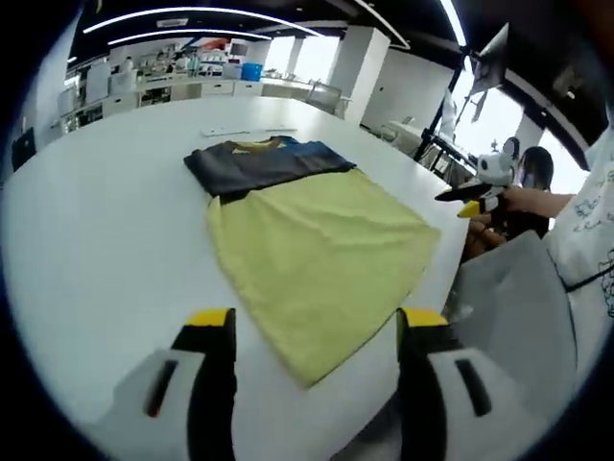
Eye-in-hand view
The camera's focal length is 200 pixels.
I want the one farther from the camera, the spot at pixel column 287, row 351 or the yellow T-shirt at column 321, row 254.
Farther: the yellow T-shirt at column 321, row 254
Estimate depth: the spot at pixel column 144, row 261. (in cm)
Depth: 15.9 centimetres.
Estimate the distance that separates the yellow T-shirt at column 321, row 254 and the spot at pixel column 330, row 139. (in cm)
Roughly 46.7 centimetres in a straight line.
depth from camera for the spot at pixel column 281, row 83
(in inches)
Somewhere near 101.2 inches.
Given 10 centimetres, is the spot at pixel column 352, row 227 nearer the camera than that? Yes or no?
no
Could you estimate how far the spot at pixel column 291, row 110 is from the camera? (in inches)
The depth is 30.9 inches.
